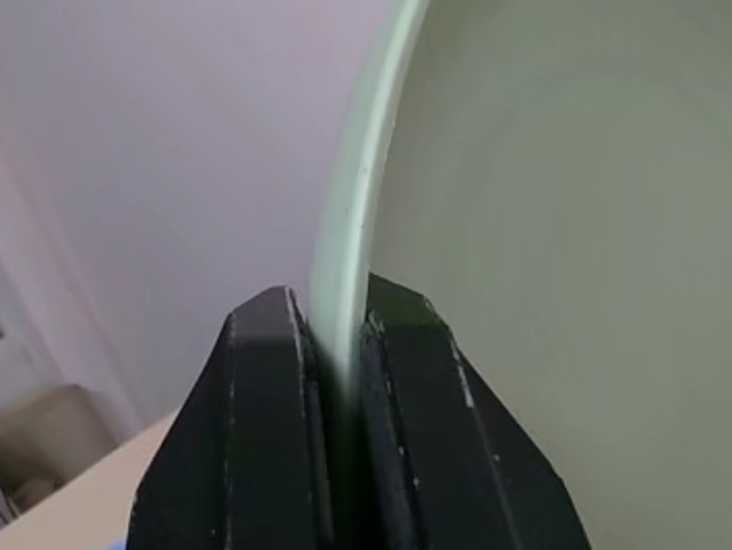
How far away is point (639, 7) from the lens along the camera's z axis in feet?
0.505

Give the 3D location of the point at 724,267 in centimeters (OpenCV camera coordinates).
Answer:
(7.1, -0.2, 17.5)

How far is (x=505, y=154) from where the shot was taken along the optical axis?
0.132 metres

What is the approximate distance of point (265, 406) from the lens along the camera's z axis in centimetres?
6.8

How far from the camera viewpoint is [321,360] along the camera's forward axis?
0.080 m

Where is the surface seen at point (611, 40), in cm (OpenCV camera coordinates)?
(4.2, -4.1, 15.0)

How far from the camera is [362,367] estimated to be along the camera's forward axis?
0.077m

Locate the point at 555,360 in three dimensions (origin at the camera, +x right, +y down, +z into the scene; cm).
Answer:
(2.9, 1.4, 13.6)

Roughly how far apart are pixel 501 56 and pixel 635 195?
0.142ft

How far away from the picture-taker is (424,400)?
71 mm

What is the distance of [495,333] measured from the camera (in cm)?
12.7

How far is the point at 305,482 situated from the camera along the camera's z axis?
0.211 ft

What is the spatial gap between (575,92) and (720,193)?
0.049 meters

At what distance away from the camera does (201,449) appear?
0.220ft

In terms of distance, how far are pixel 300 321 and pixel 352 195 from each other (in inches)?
0.53
